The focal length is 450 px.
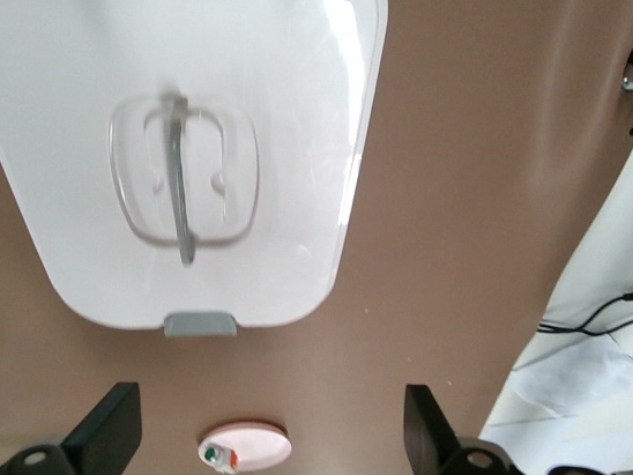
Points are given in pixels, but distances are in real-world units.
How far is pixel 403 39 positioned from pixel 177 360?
55.2cm

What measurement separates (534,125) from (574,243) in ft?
0.724

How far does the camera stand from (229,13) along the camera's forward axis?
0.776 ft

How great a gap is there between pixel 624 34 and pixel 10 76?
1.664 feet

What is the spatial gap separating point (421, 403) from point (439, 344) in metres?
0.650

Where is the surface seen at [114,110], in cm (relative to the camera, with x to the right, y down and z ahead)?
(-12.1, -7.7, 26.4)

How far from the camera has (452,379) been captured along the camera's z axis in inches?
32.64

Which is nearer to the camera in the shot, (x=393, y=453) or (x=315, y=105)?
(x=315, y=105)

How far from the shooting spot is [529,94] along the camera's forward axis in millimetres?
462

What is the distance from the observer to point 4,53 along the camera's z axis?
236mm

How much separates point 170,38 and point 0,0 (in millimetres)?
83

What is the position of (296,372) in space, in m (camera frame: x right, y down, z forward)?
(-0.034, 0.228, 0.755)

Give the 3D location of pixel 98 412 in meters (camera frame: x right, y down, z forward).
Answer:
(-0.062, 0.050, 0.125)

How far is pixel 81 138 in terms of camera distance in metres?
0.274

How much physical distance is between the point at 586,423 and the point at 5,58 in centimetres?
126.3

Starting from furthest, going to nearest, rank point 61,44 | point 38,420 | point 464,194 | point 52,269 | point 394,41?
point 38,420 → point 464,194 → point 394,41 → point 52,269 → point 61,44

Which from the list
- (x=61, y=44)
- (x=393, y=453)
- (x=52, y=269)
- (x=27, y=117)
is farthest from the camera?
(x=393, y=453)

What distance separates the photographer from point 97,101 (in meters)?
0.259

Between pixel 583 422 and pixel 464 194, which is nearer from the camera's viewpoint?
pixel 464 194

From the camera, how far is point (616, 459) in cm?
125.2

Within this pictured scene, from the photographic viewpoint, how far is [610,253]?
25.70 inches

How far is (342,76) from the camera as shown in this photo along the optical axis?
0.885 ft

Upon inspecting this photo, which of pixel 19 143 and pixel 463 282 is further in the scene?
pixel 463 282
